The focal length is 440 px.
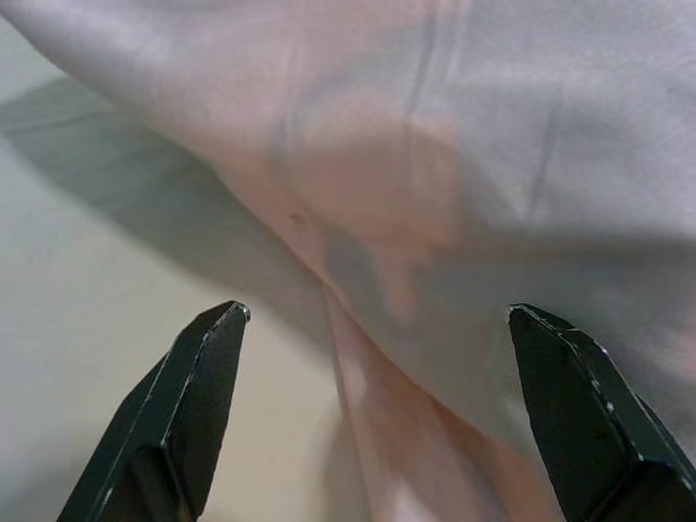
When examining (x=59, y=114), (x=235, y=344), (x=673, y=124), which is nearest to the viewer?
(x=673, y=124)

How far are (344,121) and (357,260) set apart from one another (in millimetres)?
47

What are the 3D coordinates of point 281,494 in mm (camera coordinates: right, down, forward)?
(-25, 79, 152)

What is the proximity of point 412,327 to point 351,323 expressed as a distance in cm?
5.3

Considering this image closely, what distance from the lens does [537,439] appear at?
9.2 centimetres

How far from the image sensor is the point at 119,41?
0.136m

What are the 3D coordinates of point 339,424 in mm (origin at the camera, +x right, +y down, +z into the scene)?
(-5, 60, 166)

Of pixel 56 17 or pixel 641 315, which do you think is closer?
pixel 641 315

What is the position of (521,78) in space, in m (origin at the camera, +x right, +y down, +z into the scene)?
(0.034, -0.038, 0.091)

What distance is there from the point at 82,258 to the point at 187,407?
0.156 metres

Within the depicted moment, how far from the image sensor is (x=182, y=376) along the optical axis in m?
0.077

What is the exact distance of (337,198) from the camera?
0.406 feet

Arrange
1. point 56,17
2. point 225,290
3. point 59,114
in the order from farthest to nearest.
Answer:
point 59,114
point 225,290
point 56,17

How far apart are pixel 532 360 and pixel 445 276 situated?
30 millimetres

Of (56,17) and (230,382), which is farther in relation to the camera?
(56,17)

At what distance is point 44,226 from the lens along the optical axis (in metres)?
0.204

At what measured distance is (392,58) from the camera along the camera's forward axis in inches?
4.06

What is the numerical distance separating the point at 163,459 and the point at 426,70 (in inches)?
3.60

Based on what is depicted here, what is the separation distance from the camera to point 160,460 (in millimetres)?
68

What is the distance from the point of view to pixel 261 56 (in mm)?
118

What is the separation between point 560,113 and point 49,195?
225 millimetres

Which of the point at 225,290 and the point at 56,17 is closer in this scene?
the point at 56,17

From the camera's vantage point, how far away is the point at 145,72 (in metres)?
0.134
